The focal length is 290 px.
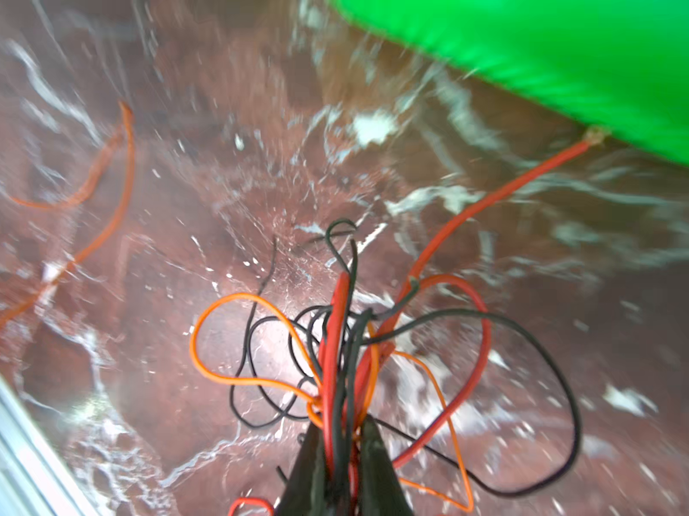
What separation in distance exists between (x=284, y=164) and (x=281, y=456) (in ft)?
0.53

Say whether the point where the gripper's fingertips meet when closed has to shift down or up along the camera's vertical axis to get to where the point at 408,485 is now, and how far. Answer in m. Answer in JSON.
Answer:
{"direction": "down", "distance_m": 0.061}

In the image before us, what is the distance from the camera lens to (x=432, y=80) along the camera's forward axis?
136mm

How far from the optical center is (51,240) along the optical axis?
0.721ft

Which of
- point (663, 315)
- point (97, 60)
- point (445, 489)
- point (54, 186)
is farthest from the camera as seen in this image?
point (54, 186)

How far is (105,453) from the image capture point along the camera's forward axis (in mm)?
219

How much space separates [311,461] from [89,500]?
28.8 centimetres

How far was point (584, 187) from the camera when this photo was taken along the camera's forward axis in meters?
0.12

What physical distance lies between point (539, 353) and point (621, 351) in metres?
0.03

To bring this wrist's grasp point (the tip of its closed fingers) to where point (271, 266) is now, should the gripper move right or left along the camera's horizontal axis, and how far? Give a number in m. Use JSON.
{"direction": "left", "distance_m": 0.039}

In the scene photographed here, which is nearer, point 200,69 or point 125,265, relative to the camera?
point 200,69

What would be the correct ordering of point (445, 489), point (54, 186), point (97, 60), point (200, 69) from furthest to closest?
point (54, 186)
point (97, 60)
point (200, 69)
point (445, 489)

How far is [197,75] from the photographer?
0.565ft

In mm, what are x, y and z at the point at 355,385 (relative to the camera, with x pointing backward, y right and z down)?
(-88, 3, 36)

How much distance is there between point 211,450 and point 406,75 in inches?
9.32

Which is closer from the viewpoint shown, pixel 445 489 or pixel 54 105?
pixel 445 489

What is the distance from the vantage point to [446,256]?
0.14 metres

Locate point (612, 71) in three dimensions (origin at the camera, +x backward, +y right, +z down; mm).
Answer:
(-112, 101, -66)

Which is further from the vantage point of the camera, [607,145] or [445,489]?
[445,489]

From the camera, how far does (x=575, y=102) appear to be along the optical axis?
0.377 feet

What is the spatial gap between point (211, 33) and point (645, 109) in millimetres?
209

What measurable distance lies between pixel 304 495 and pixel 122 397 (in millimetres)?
219

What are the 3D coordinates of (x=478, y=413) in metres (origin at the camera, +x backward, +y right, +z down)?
(-0.140, 0.064, 0.070)

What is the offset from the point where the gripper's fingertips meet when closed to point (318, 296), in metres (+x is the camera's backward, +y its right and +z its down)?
(-0.066, -0.012, -0.031)

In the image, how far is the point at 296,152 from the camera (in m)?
0.16

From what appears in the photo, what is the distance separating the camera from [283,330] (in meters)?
0.17

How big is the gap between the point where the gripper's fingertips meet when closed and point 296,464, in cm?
2.5
